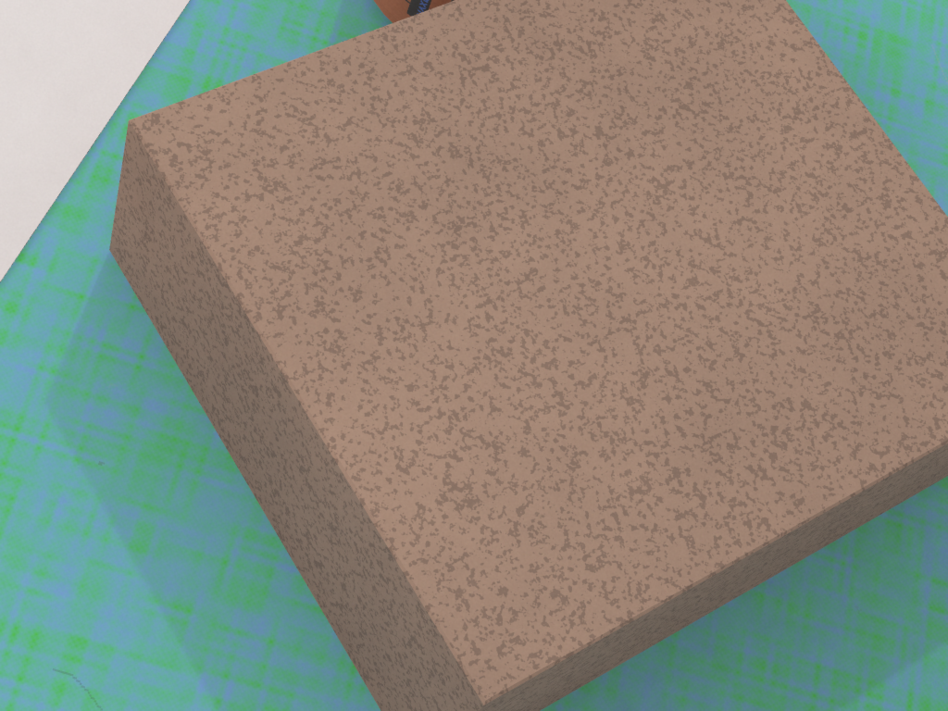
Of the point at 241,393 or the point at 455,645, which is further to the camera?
the point at 241,393

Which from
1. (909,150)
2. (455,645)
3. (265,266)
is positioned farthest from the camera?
(909,150)

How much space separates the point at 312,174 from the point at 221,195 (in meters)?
0.03

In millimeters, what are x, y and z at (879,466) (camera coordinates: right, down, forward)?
(119, 32, 555)

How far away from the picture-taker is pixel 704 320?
0.56 metres

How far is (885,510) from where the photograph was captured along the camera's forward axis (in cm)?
63.6

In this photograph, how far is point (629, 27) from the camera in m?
0.61

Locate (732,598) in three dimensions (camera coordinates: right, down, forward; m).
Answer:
(0.083, 0.078, 0.607)

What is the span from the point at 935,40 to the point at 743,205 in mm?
201

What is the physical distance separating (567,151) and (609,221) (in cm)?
2.7

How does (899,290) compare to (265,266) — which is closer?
(265,266)

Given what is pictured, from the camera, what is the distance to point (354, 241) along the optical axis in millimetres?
547

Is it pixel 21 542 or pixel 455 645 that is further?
pixel 21 542

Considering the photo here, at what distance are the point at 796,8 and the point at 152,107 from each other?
25.7cm

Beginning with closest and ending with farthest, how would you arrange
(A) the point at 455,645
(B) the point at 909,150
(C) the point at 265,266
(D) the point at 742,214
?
1. (A) the point at 455,645
2. (C) the point at 265,266
3. (D) the point at 742,214
4. (B) the point at 909,150

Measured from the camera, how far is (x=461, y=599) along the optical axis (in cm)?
50.5

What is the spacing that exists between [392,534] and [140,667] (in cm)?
9.9

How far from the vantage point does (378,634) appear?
541 mm

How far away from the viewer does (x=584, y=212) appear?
1.873 ft

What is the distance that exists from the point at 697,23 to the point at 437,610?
22.5 cm

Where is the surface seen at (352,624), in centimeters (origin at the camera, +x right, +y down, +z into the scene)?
(-3.6, 7.9, 55.6)

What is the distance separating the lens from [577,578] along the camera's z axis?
20.30 inches

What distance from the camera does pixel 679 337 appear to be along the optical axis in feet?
1.83
